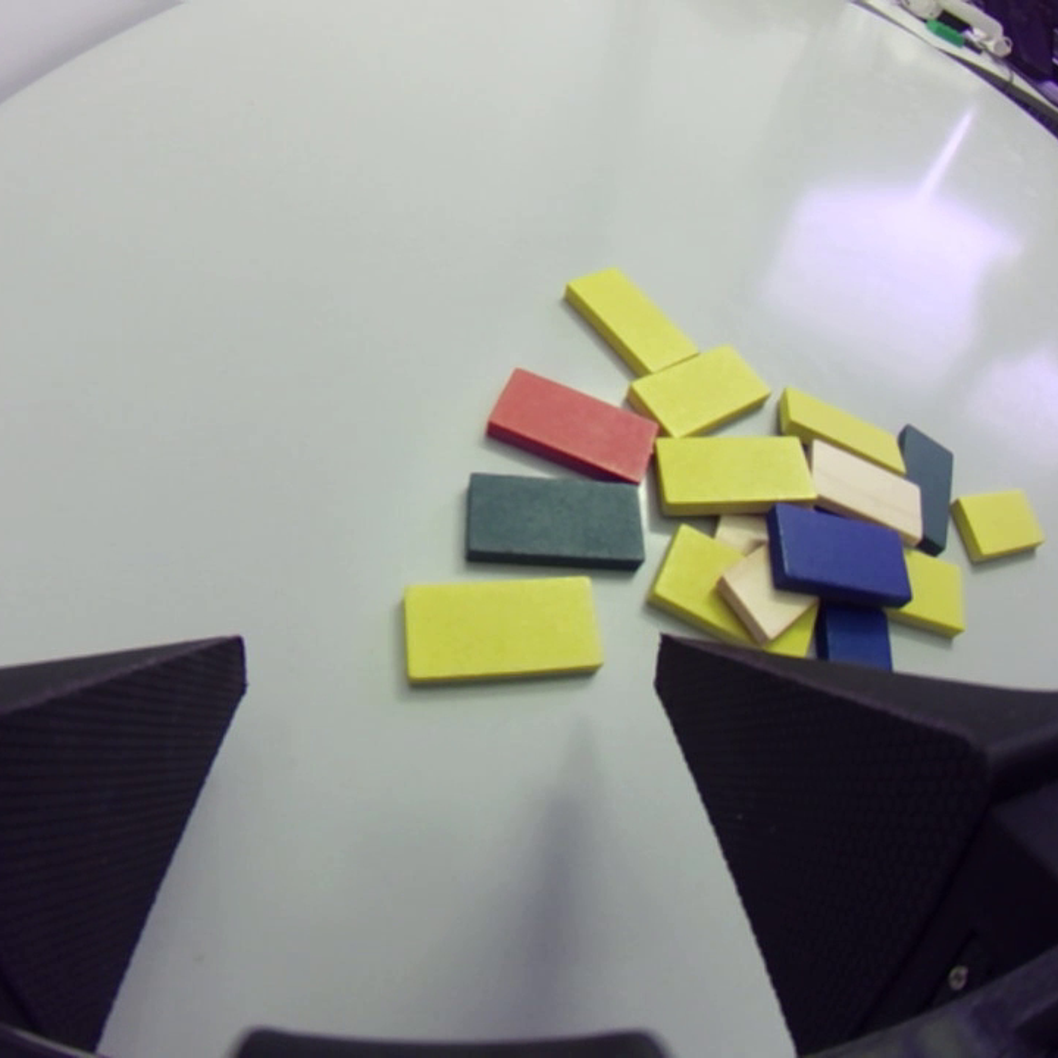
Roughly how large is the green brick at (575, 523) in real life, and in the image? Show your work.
True size ~ 4.3 cm
Edges: (466, 517), (644, 527)
Apparent size = sqrt((644 - 466)**2 + (527 - 517)**2) = 178 px
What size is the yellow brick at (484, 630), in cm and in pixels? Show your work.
True size ~ 4.2 cm
Edges: (405, 635), (597, 623)
Apparent size = sqrt((597 - 405)**2 + (635 - 623)**2) = 192 px
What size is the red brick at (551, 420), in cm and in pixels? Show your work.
True size ~ 4.3 cm
Edges: (497, 399), (652, 459)
Apparent size = sqrt((652 - 497)**2 + (459 - 399)**2) = 166 px
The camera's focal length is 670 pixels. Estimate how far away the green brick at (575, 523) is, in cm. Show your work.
Depth = focal length * true size / apparent size = 670 * 4.3 / 178 = 16.2 cm
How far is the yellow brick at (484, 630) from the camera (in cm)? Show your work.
Depth = focal length * true size / apparent size = 670 * 4.2 / 192 = 14.7 cm
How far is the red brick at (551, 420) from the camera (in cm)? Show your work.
Depth = focal length * true size / apparent size = 670 * 4.3 / 166 = 17.4 cm
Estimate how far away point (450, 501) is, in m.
0.160
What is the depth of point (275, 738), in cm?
12.9
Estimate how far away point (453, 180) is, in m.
0.233
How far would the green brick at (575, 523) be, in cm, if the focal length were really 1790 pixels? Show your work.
Depth = focal length * true size / apparent size = 1790 * 4.3 / 178 = 43.2 cm
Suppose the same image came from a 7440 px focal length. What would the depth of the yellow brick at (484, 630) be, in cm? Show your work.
Depth = focal length * true size / apparent size = 7440 * 4.2 / 192 = 162.8 cm
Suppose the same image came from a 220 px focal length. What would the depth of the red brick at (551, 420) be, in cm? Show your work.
Depth = focal length * true size / apparent size = 220 * 4.3 / 166 = 5.7 cm
